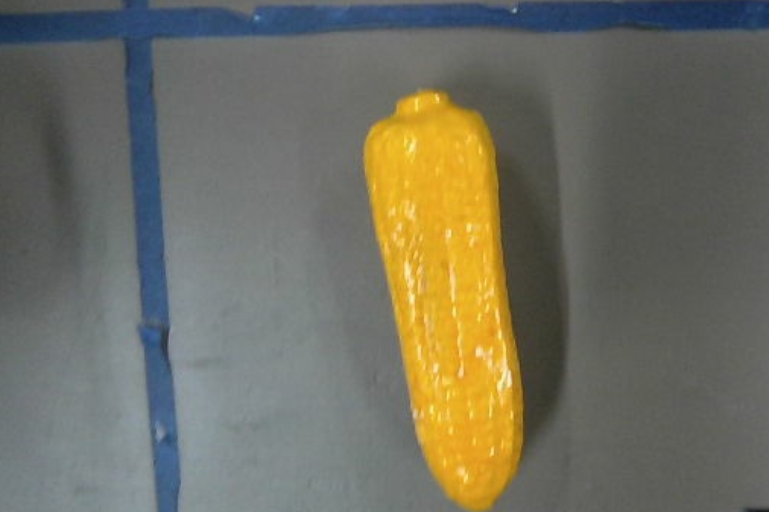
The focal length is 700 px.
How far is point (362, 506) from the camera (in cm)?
26.7
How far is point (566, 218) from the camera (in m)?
0.246
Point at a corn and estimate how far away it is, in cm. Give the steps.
Location: (430, 169)
Endpoints: (422, 92), (469, 509)
Span in pixels = sqrt((469 - 422)**2 + (509 - 92)**2) = 420 px
Actual span ~ 13.5 cm
Depth = focal length * actual span / span in pixels = 700 * 13.5 / 420 = 22.5 cm
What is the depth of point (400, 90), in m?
0.241
